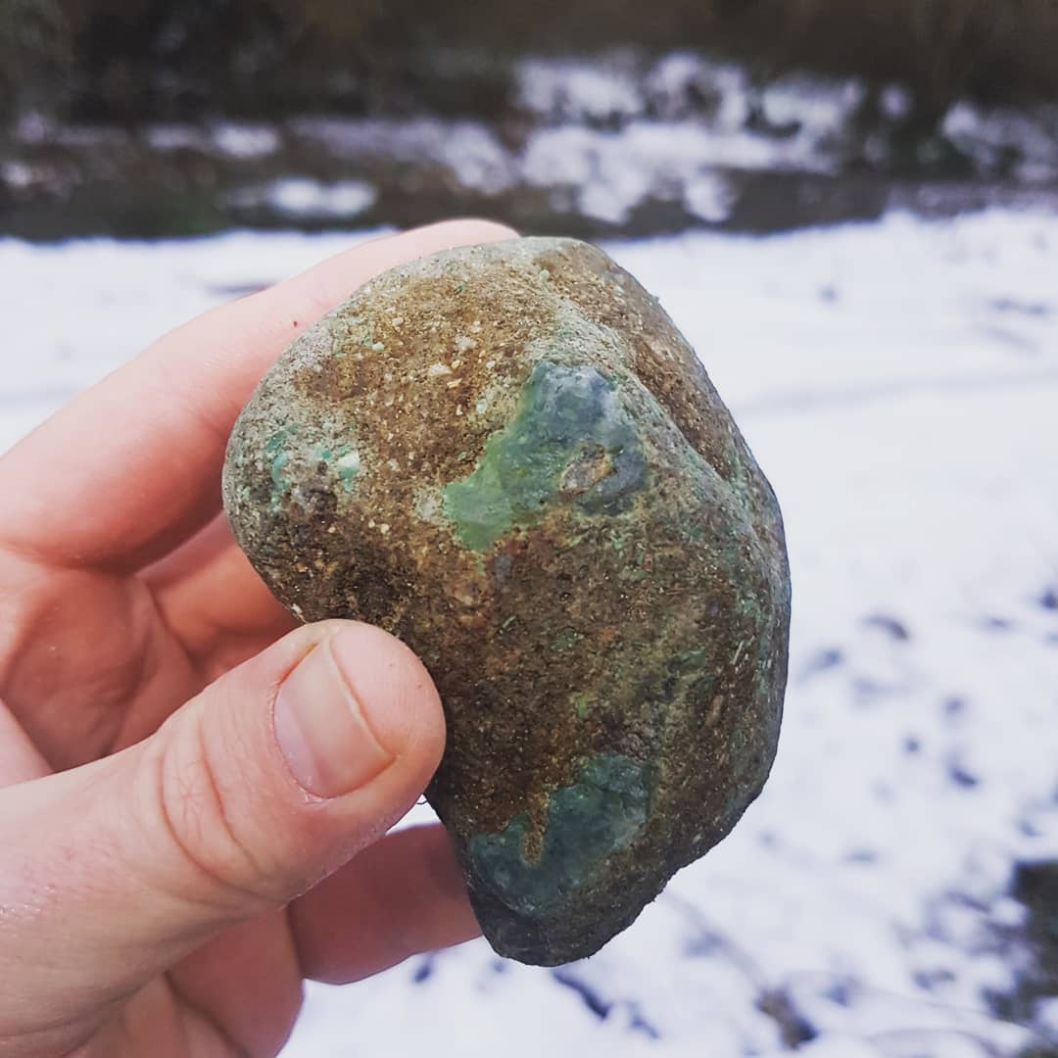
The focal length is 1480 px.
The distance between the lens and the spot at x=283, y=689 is 0.169 m.
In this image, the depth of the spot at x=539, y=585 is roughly 0.178 m.
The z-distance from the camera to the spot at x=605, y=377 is 0.180 m.
